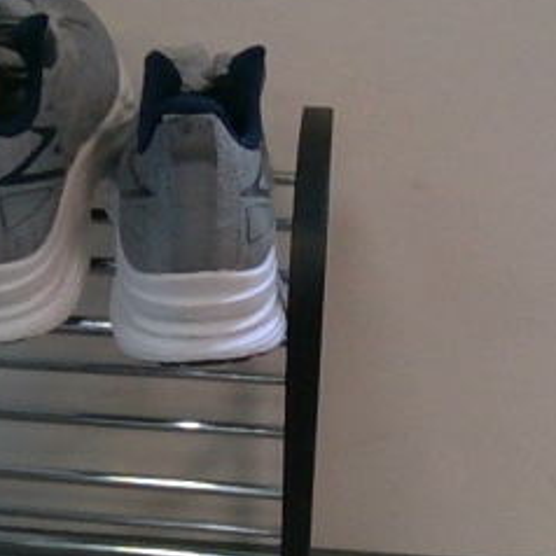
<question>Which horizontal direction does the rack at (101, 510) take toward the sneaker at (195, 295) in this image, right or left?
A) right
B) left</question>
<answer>A</answer>
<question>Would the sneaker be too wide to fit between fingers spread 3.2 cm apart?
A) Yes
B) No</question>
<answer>A</answer>
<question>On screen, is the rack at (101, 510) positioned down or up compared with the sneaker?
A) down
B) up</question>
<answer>A</answer>
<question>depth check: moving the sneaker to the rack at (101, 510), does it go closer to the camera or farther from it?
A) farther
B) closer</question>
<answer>A</answer>
